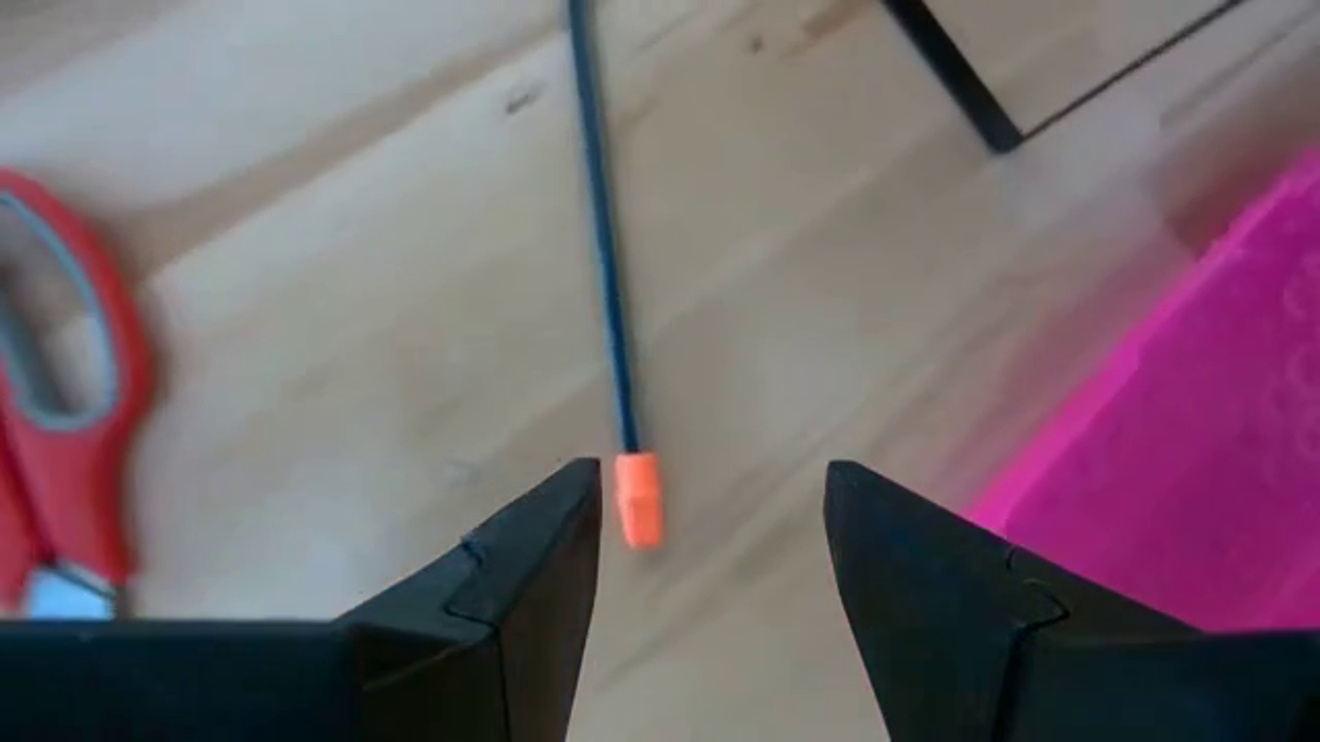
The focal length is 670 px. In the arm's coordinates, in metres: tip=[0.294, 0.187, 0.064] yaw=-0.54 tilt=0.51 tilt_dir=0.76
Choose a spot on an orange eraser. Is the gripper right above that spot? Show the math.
Orange eraser: pixel (634, 501)
Spot straight below the gripper: (662, 486)
Error right in the picture ~ -0.008 m
Error up in the picture ~ -0.004 m
Picture right, in the arm's axes = (cos(yaw), sin(yaw)) = (cos(-0.54), sin(-0.54)) = (0.858, -0.514)
Picture up, in the arm's axes = (-sin(yaw), cos(yaw)) = (0.514, 0.858)
Move = error right * picture right + error up * picture up = -0.008 * (0.858, -0.514) + (-0.004) * (0.514, 0.858) = (-0.009, 0.001) m
New position = tip + move = (0.294, 0.187) + (-0.009, 0.001) = (0.285, 0.188) m
Length of the move = sqrt((-0.009)**2 + 0.001**2) = 0.009 m
Lined up (within 0.02 m)? 0.009 < 0.02, so yes
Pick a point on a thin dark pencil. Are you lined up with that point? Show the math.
Thin dark pencil: pixel (607, 268)
Spot straight below the gripper: (662, 486)
Error right in the picture ~ -0.015 m
Error up in the picture ~ 0.061 m
Picture right, in the arm's axes = (cos(yaw), sin(yaw)) = (cos(-0.54), sin(-0.54)) = (0.858, -0.514)
Picture up, in the arm's axes = (-sin(yaw), cos(yaw)) = (0.514, 0.858)
Move = error right * picture right + error up * picture up = -0.015 * (0.858, -0.514) + 0.061 * (0.514, 0.858) = (0.018, 0.060) m
New position = tip + move = (0.294, 0.187) + (0.018, 0.060) = (0.312, 0.247) m
Length of the move = sqrt(0.018**2 + 0.060**2) = 0.063 m
Lined up (within 0.02 m)? 0.063 >= 0.02, so no
